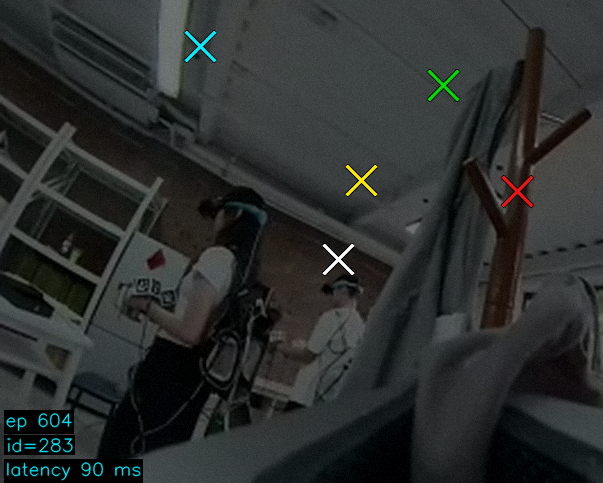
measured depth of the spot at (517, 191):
0.32 m
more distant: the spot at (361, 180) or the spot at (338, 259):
the spot at (338, 259)
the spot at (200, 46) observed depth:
2.73 m
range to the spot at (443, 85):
1.93 m
